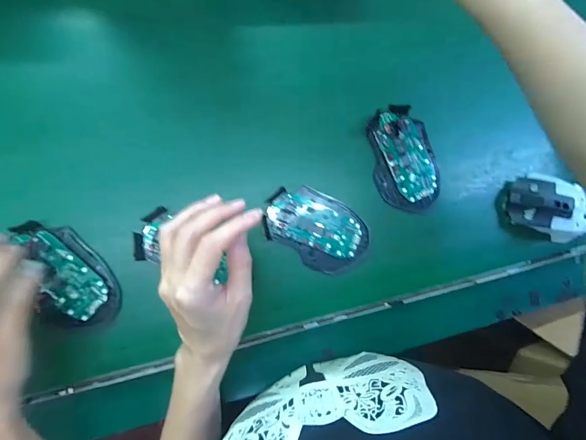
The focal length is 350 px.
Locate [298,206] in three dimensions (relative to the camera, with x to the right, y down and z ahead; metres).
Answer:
(0.006, -0.014, 0.366)

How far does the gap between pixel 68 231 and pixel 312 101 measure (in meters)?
0.373

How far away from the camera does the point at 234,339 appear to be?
0.902 ft

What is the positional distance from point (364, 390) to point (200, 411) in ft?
0.464

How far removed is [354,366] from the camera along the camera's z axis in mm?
290

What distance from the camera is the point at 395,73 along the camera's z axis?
1.632 ft

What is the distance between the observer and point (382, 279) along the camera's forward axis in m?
0.534

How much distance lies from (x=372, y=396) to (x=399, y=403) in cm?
2.1

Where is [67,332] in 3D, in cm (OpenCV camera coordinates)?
(-21.9, 11.1, 35.0)

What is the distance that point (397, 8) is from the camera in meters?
0.465

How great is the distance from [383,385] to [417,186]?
21.3cm

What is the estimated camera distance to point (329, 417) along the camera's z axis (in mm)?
253

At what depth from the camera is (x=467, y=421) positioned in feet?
0.714

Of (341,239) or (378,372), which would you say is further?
(341,239)

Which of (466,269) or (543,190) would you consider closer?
(543,190)

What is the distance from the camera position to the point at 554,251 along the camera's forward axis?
1.276 ft

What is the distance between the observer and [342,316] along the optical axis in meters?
0.371

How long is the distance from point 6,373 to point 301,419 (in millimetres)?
223

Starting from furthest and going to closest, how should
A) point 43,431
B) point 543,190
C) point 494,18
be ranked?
point 543,190, point 43,431, point 494,18

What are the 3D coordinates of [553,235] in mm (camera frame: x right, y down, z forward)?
(309, 19, 394)

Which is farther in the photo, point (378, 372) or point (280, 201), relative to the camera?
point (280, 201)

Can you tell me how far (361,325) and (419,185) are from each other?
18.7cm

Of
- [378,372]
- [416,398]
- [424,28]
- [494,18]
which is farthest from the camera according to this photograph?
[424,28]
